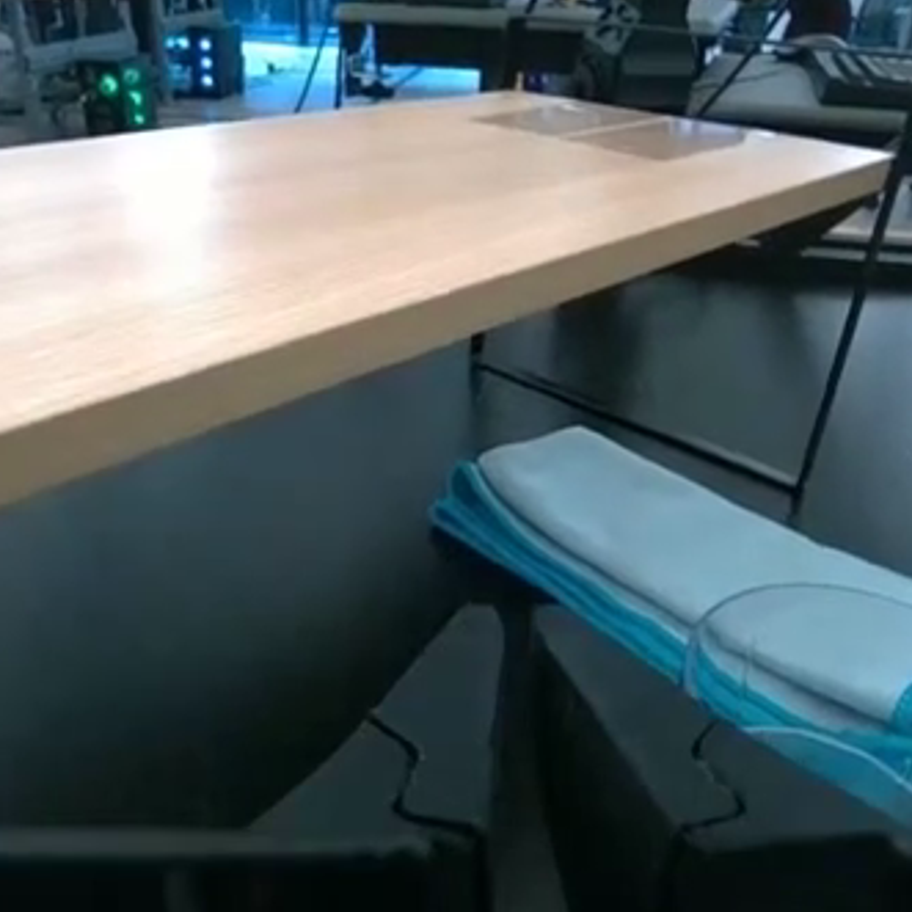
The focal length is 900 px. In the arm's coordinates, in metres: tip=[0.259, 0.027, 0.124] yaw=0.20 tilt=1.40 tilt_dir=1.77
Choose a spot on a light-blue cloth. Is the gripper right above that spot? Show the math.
Light-blue cloth: at (847, 654)
Going straight down, the gripper lands: below the picture
Gap right in the picture ~ 0.124 m
Gap up in the picture ~ 0.135 m
Picture right, in the arm's axes = (cos(yaw), sin(yaw)) = (cos(0.20), sin(0.20)) = (0.980, 0.199)
Picture up, in the arm's axes = (-sin(yaw), cos(yaw)) = (-0.199, 0.980)
Move = gap right * picture right + gap up * picture up = 0.124 * (0.980, 0.199) + 0.135 * (-0.199, 0.980) = (0.095, 0.157) m
Target = tip + move = (0.259, 0.027) + (0.095, 0.157) = (0.354, 0.184) m
Length of the move = sqrt(0.095**2 + 0.157**2) = 0.184 m
Lined up (within 0.02 m)? 0.184 >= 0.02, so no
